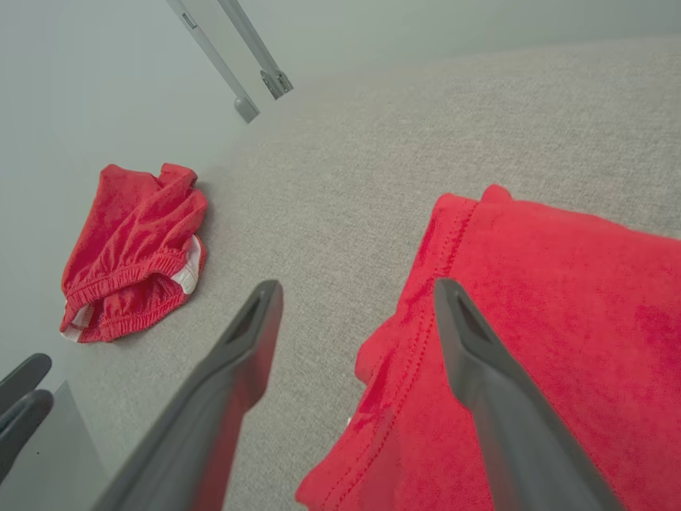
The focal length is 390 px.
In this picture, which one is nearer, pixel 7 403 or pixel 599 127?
pixel 7 403

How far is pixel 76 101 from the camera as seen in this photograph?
0.791 meters

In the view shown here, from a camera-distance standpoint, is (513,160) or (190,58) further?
(190,58)

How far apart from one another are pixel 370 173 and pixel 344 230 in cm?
5.9

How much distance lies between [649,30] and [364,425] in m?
0.649

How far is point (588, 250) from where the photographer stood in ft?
0.459

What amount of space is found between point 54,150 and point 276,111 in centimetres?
54.6

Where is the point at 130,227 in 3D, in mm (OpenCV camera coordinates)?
(-202, -27, 378)

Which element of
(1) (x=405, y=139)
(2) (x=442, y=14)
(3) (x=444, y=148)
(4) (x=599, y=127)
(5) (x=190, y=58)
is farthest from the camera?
(5) (x=190, y=58)

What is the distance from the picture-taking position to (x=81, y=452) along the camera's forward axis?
335 mm

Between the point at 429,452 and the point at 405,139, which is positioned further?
the point at 405,139

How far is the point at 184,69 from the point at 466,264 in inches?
39.68

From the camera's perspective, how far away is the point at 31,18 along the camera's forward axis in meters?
0.705

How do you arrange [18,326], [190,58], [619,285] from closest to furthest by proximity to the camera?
[619,285] → [18,326] → [190,58]

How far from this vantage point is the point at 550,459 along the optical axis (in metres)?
0.061

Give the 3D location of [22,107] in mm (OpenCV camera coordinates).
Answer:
(-598, -278, 724)

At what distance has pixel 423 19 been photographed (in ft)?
2.320

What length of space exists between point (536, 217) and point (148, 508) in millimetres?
158

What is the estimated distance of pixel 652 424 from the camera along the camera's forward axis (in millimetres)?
106

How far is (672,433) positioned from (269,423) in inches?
7.51

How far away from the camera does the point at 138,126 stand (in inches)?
35.25

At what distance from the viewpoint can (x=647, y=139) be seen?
0.213m

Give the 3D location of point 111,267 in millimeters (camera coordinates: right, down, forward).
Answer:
(-210, 11, 360)
